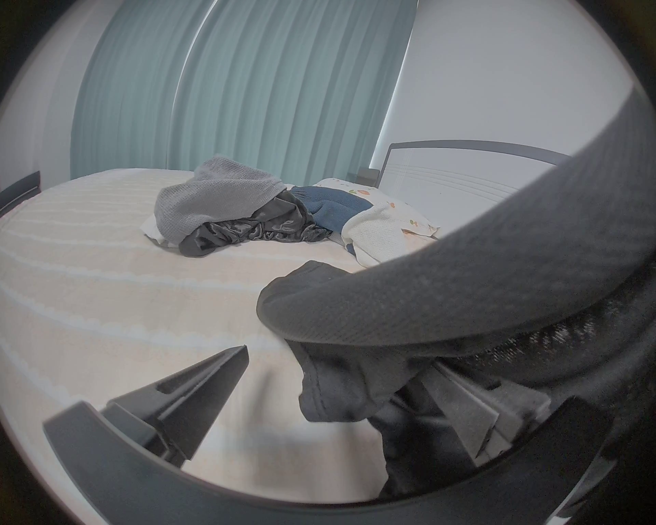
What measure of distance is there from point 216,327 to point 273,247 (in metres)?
0.178

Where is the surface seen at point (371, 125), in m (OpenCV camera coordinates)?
(0.375, -1.148, 1.241)

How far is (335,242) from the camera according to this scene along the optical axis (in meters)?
0.391

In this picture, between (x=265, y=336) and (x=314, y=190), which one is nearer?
(x=265, y=336)

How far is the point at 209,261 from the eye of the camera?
214mm

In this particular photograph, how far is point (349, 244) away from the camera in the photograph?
1.175 feet

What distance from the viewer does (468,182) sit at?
1.674 ft

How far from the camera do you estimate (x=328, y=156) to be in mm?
1353

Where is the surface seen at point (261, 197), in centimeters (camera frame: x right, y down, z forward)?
(-11.2, -11.0, 27.9)

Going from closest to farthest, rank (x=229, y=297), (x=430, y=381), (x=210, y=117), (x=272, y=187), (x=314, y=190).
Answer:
(x=430, y=381) → (x=229, y=297) → (x=272, y=187) → (x=314, y=190) → (x=210, y=117)

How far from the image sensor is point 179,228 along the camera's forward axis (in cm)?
19.0

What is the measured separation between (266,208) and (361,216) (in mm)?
167

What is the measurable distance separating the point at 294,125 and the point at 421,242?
4.173 ft

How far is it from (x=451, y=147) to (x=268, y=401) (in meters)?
0.954

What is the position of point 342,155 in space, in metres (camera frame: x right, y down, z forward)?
(0.130, -0.912, 1.372)

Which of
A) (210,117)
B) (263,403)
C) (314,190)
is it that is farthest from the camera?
(210,117)

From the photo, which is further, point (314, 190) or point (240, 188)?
point (314, 190)

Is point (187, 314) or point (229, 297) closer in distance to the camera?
point (187, 314)

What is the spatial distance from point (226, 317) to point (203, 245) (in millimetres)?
127

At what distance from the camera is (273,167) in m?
1.290

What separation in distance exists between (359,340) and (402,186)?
103.2 centimetres

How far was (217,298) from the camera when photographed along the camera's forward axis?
0.168 meters

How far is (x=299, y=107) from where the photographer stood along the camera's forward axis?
1.074m
